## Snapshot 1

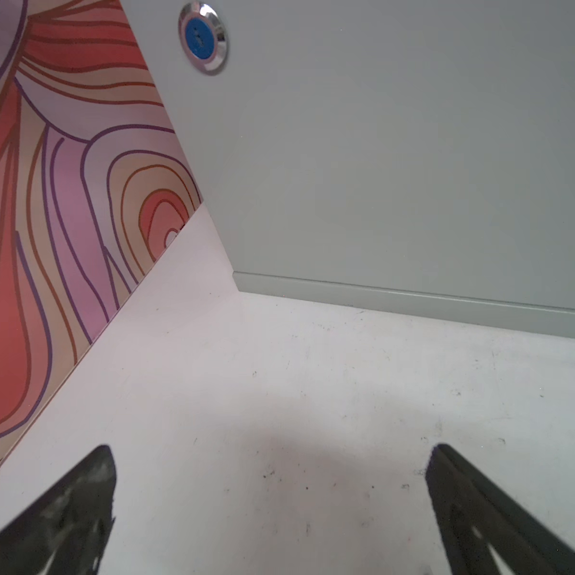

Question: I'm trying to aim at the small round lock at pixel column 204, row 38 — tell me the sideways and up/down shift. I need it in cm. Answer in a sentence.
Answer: Move 3.0 cm left and 11.6 cm up to align with the small round lock at pixel column 204, row 38.

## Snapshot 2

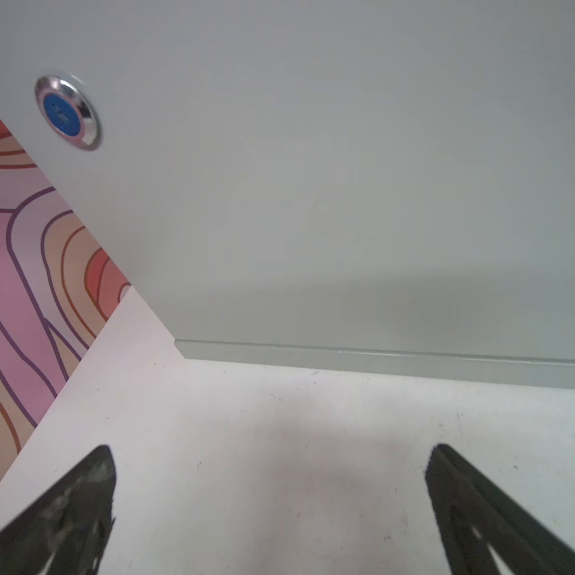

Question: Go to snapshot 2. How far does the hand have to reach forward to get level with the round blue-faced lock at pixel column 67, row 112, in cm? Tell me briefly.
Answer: Approximately 8.6 cm.

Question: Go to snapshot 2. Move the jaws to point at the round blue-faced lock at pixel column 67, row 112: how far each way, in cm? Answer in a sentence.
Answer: Jog 8.2 cm left and 8.7 cm up.

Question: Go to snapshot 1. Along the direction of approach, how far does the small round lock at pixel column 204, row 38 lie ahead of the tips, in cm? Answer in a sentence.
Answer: I'd say 12.4 cm.

